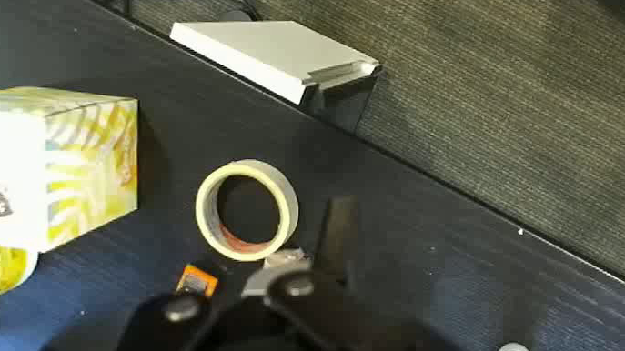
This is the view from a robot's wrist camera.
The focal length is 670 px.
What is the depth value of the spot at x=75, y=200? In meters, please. 0.617 m
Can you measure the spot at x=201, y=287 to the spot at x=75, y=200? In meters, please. 0.148 m
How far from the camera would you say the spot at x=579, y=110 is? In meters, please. 1.224 m
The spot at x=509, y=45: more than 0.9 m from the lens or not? yes
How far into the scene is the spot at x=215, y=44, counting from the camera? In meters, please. 0.968 m
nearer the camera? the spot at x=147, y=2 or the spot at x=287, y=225 the spot at x=287, y=225
